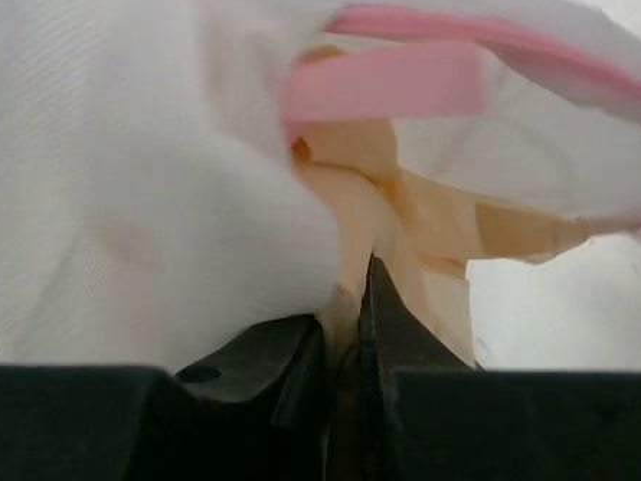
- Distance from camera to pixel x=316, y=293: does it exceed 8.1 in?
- no
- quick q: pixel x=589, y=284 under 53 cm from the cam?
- yes
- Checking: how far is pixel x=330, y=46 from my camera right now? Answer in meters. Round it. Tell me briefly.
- Pixel x=330, y=46 sits 0.13 m from the camera.
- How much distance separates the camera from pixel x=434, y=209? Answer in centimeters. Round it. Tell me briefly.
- Relative to the camera, pixel x=434, y=209 sits at a depth of 20 cm.
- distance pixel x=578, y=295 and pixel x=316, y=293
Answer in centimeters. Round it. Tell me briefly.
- The vector from pixel x=578, y=295 to pixel x=316, y=293 has a length of 22 cm.
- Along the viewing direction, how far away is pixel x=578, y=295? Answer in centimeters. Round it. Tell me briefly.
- In camera coordinates, pixel x=578, y=295 has a depth of 29 cm.
